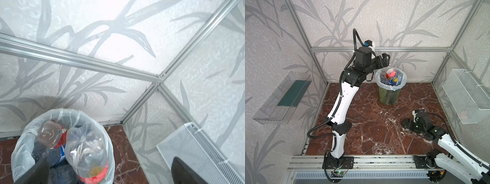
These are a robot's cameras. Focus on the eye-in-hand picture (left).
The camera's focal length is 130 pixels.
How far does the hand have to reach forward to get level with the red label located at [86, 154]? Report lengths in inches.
7.0in
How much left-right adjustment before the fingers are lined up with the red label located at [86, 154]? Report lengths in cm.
6.1cm to the left
